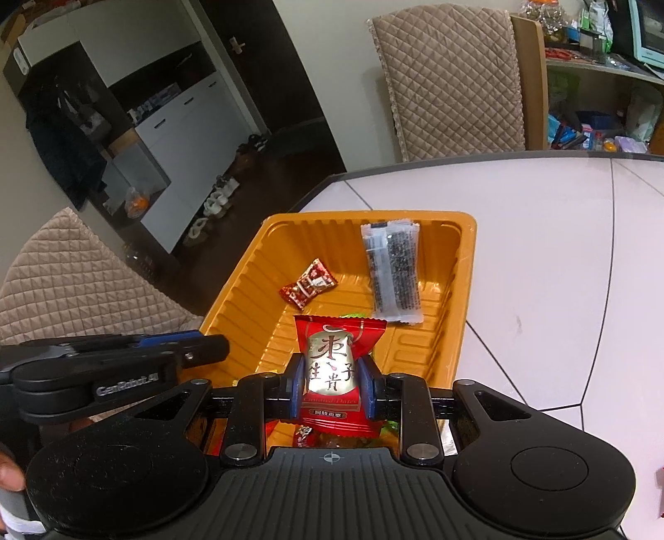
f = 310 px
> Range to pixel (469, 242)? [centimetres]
Roughly 22.1 centimetres.
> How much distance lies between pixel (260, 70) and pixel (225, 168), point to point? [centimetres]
Looks like 101.3 centimetres.
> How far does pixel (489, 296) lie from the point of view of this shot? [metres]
Around 0.260 metres.
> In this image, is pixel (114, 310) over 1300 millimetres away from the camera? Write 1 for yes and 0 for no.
0
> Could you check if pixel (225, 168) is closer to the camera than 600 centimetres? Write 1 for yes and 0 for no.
1
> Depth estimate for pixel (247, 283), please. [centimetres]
Roughly 29.7 centimetres.
